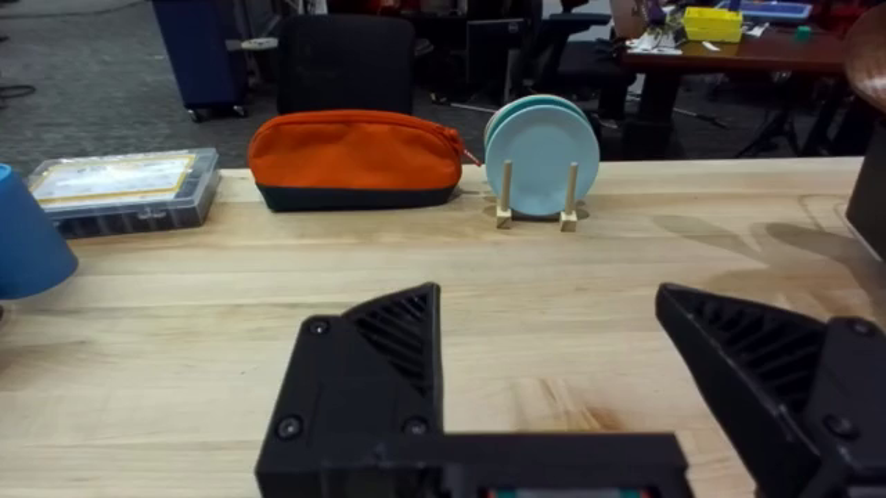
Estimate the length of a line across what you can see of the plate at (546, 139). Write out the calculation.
Real span ≈ 11.2 cm
Edges: (487, 160), (598, 160)
Apparent span = 598 - 487 = 111 px
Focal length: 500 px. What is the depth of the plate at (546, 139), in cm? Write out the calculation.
Depth = focal length × real span / apparent span = 500 × 11.2 / 111 = 50.5 cm
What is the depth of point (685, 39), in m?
1.68
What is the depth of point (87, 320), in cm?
43.5
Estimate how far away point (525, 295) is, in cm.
45.3
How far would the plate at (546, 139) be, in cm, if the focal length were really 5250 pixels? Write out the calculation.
Depth = focal length × real span / apparent span = 5250 × 11.2 / 111 = 529.7 cm
